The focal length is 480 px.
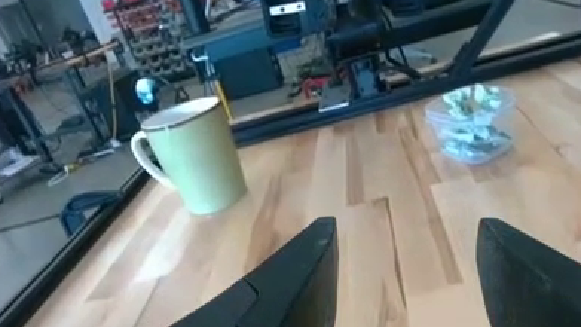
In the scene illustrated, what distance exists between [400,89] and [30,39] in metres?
4.191

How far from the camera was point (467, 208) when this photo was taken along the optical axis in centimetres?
40.3

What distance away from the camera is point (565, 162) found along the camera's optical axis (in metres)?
0.408

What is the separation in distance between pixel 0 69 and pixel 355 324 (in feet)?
12.897

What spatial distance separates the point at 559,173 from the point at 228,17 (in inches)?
36.86

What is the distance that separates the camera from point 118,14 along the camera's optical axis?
378.9 cm

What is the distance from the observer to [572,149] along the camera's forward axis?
1.386 ft

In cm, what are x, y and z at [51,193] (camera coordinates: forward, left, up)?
(312.7, 141.0, -18.0)

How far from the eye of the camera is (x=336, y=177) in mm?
529

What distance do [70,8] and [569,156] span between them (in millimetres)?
4397

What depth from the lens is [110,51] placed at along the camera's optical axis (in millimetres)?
3788

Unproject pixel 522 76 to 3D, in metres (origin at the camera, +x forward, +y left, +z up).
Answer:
(0.601, -0.309, 0.116)

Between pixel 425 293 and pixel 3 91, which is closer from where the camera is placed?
pixel 425 293

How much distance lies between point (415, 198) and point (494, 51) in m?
0.370

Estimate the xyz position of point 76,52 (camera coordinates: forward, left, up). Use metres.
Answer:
(4.166, 1.702, 0.899)

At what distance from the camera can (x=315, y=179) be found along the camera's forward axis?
54.3 cm

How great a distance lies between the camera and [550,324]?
6.8 centimetres

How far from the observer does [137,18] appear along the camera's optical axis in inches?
146.56

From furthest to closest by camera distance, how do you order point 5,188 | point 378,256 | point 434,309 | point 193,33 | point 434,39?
point 5,188 > point 193,33 > point 434,39 > point 378,256 > point 434,309

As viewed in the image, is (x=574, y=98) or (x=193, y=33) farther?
(x=193, y=33)

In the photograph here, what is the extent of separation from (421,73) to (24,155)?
3.692 metres

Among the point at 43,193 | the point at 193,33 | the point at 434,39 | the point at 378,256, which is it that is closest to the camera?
the point at 378,256

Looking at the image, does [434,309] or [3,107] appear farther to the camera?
[3,107]
